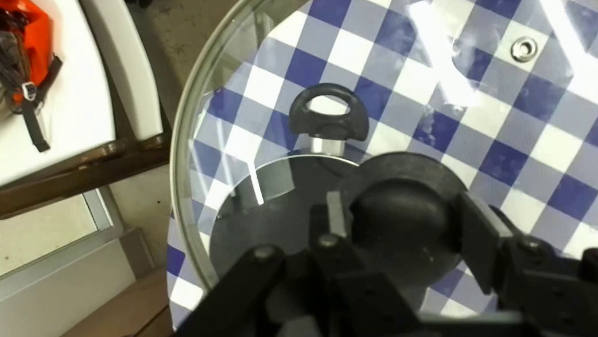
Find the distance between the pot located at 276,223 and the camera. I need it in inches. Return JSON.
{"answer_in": 8.7}

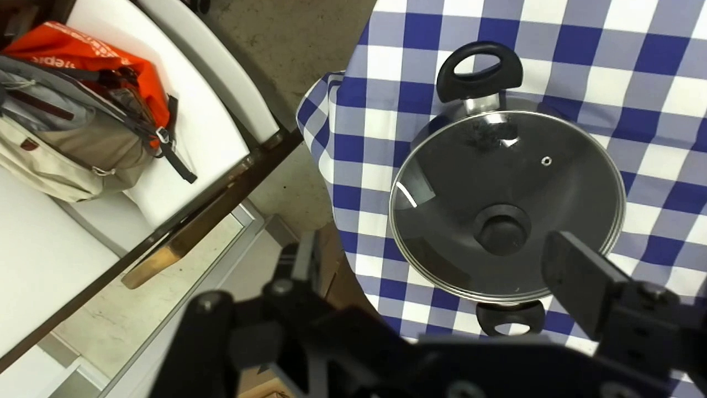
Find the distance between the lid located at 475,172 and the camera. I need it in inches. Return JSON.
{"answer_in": 17.4}

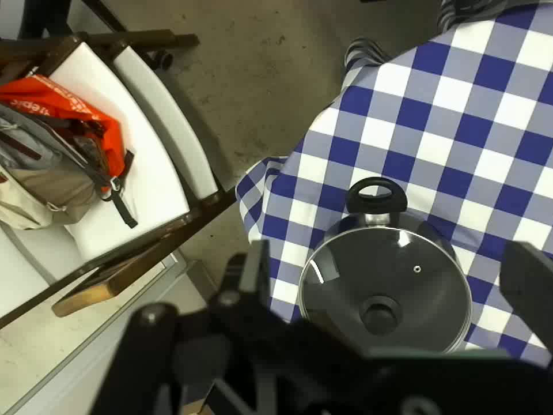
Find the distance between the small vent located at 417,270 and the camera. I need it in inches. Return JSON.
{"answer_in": 22.5}

